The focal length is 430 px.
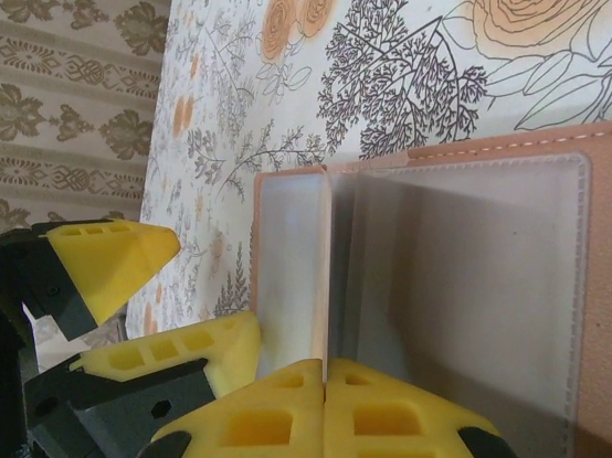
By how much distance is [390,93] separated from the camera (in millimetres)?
128

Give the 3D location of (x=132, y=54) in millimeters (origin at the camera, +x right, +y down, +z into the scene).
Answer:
(-231, -232, 569)

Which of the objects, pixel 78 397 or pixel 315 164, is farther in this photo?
pixel 315 164

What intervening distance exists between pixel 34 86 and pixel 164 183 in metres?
0.258

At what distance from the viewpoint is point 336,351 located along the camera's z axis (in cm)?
13.2

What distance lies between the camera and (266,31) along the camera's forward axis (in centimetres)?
22.3

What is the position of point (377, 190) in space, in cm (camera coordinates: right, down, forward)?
(2.0, -1.1, 12.2)

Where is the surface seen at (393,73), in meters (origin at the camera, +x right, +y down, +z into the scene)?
(0.026, -0.047, 0.127)

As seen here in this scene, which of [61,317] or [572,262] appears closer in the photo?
[572,262]

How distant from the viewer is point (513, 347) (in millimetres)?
79

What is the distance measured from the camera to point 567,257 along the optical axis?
7.2 centimetres

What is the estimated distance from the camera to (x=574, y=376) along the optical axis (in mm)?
69

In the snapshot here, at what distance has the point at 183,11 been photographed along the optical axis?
427 millimetres

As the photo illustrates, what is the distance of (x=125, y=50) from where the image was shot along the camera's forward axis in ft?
1.854

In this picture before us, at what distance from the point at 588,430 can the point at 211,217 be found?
237 mm

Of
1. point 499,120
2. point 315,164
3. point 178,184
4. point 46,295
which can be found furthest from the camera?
point 178,184

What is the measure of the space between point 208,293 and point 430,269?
0.193m

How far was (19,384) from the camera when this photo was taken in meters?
0.159

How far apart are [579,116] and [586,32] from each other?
0.053ft

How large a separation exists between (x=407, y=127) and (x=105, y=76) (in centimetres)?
55.7

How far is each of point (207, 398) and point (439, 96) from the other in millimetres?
112

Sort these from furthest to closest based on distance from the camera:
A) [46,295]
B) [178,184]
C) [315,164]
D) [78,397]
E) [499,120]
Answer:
[178,184], [46,295], [315,164], [78,397], [499,120]

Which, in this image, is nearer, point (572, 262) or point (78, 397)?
point (572, 262)
